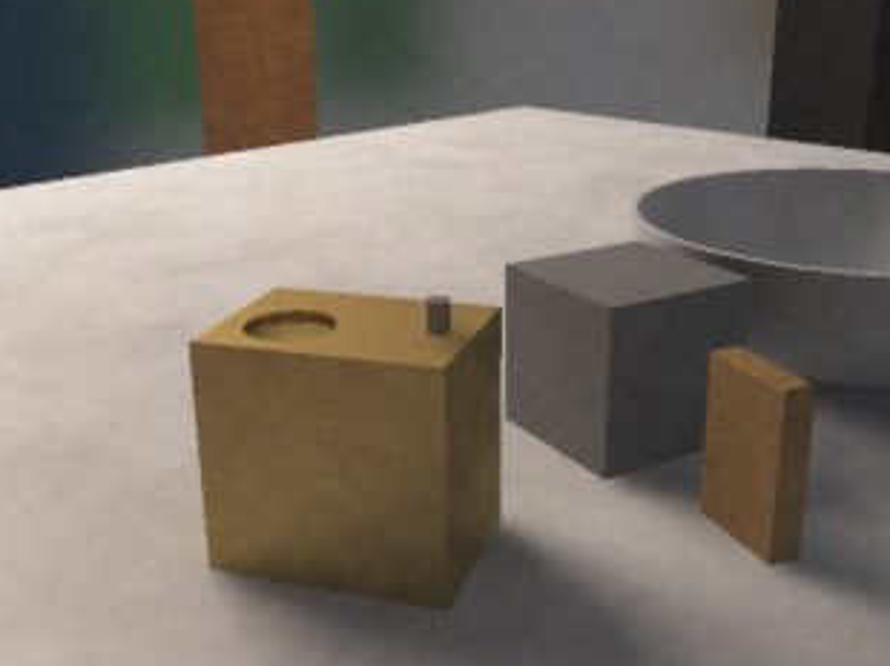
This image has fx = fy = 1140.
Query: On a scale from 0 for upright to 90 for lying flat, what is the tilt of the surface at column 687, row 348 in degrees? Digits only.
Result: 0
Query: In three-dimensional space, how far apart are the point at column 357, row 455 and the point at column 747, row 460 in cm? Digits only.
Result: 11.4
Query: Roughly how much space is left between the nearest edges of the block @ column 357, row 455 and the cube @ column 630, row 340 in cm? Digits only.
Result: 4.4
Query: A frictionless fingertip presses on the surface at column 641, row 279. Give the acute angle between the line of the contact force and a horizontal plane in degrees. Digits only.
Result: 90
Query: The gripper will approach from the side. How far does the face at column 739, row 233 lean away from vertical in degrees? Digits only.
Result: 33
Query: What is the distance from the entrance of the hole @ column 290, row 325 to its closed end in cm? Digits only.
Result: 0.4
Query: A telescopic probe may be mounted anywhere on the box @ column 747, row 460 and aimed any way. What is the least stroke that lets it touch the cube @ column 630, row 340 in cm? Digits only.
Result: 3.3
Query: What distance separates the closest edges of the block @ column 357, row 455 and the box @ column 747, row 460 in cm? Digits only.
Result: 6.2
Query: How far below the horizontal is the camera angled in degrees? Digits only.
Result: 19
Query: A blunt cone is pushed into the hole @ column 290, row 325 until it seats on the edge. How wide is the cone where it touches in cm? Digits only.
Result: 2.6
